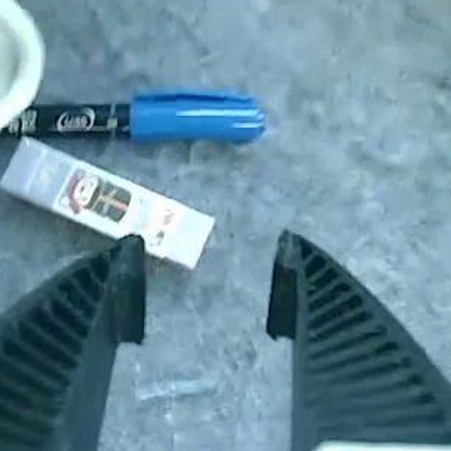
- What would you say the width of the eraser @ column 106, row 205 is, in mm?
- 16 millimeters.
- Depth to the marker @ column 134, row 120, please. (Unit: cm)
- 20 centimeters.
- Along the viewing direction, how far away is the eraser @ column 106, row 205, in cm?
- 19 centimeters.
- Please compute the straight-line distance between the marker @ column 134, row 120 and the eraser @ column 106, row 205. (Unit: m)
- 0.03 meters.
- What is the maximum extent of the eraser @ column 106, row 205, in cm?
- 6 centimeters.
